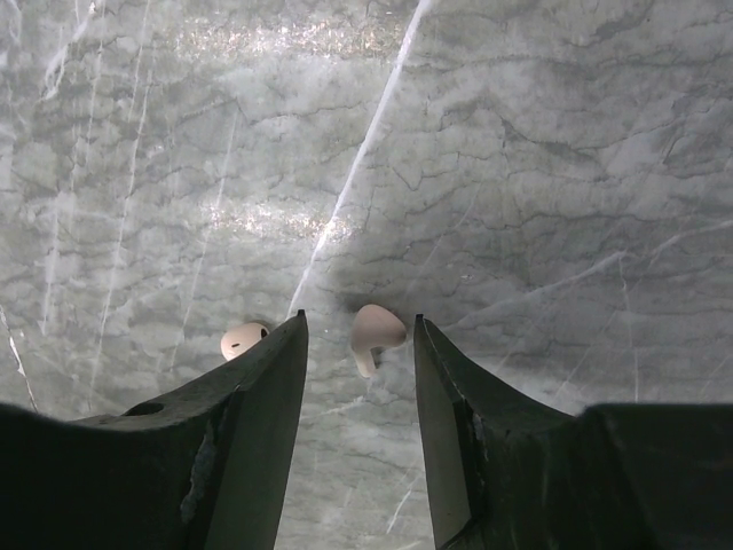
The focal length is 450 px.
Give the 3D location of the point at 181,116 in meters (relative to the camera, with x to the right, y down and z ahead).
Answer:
(-0.065, -0.052, 0.150)

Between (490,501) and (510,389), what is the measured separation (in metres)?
0.032

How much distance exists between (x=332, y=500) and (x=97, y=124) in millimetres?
182

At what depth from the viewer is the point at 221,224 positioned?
16.2 cm

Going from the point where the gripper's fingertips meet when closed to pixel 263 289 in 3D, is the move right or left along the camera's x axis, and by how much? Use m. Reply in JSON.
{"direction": "left", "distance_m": 0.036}

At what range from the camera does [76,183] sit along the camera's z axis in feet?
0.561

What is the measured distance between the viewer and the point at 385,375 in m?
0.171

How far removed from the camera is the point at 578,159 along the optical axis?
4.97 inches

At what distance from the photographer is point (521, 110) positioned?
125 millimetres

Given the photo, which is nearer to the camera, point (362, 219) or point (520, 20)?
point (520, 20)

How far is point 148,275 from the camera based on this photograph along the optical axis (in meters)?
0.180

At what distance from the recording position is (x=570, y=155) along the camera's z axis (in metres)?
0.126

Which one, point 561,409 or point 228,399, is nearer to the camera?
point 228,399

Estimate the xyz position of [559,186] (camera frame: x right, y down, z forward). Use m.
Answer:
(0.054, -0.025, 0.130)

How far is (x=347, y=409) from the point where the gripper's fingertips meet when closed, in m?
0.050

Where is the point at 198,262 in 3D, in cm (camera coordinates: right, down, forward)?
(-6.7, -0.4, 17.1)

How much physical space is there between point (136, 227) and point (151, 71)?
0.058 meters

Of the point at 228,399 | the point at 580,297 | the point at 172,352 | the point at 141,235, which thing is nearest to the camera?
the point at 228,399

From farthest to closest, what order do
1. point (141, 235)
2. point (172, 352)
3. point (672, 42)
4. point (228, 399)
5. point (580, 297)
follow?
point (172, 352) > point (141, 235) > point (580, 297) > point (672, 42) > point (228, 399)

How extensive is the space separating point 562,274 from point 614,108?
0.162 feet

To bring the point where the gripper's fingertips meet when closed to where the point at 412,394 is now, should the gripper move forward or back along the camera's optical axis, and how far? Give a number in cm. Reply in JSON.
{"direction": "forward", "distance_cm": 2.2}

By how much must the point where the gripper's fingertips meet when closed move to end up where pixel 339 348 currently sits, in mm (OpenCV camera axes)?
(-8, 11, 22)

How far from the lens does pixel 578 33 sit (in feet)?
0.377

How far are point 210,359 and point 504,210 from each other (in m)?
0.133

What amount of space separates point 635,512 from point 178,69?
16.2cm

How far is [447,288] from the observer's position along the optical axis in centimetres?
15.1
